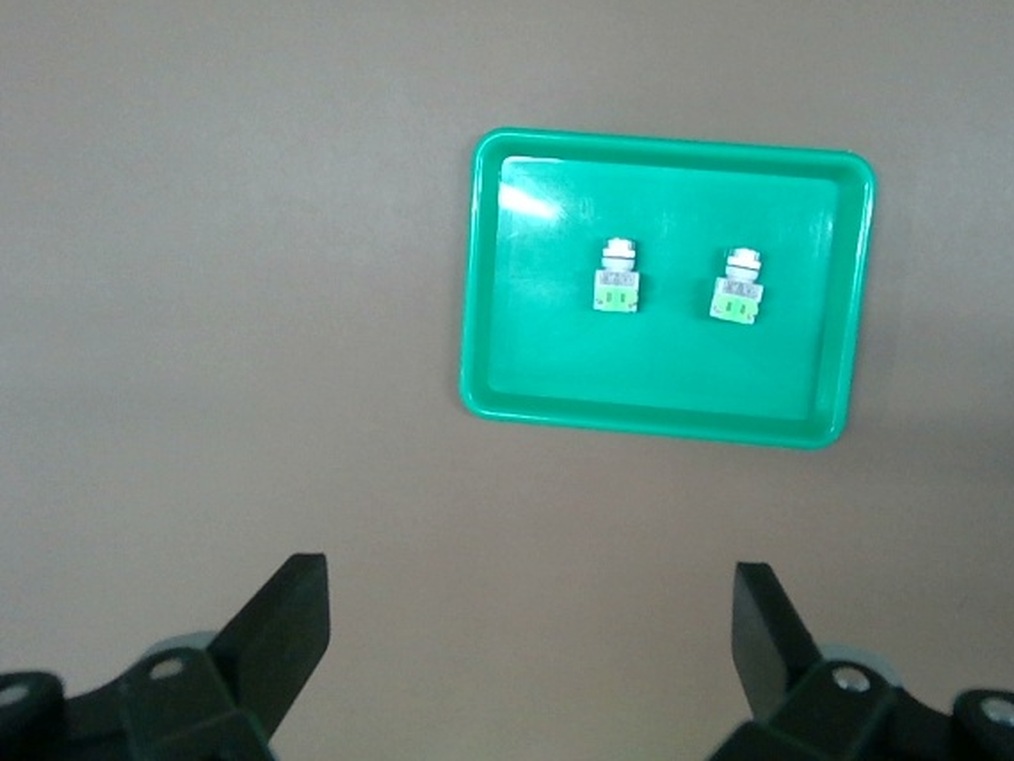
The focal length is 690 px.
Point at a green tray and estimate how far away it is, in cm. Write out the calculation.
Position in the image: (666, 368)
Edges: (468, 272), (860, 302)
Size in pixels = sqrt((860 - 468)^2 + (302 - 272)^2) = 393 px
Actual size: about 33.6 cm
Depth = focal length * actual size / size in pixels = 690 * 33.6 / 393 = 59.0 cm
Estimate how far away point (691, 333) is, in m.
0.616
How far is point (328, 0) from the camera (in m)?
0.598
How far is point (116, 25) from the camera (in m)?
0.612
